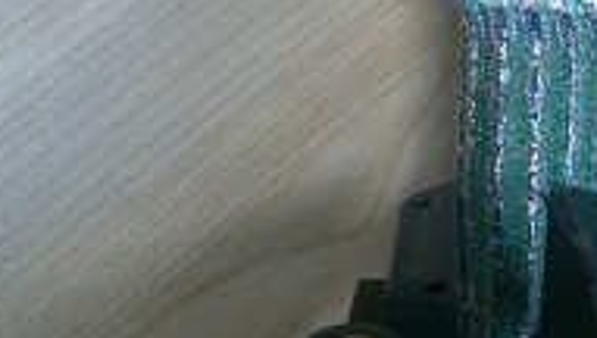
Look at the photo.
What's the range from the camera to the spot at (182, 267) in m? Around 0.122 m
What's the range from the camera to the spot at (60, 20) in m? Around 0.124 m
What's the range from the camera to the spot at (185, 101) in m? Around 0.124 m
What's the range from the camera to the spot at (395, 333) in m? Around 0.073 m
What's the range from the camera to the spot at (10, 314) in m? Around 0.120 m
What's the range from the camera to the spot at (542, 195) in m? Around 0.103 m
